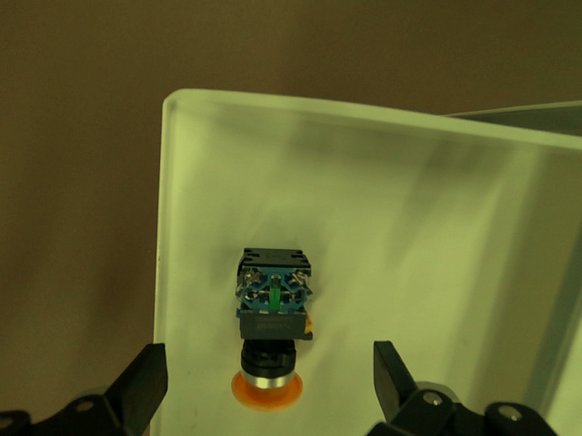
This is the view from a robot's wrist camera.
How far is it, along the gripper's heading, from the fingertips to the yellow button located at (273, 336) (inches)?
0.9 inches.

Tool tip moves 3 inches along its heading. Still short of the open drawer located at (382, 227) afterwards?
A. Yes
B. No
B.

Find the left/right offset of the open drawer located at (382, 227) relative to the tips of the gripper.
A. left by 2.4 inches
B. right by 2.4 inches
B.

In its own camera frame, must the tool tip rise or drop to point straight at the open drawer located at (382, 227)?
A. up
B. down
A.

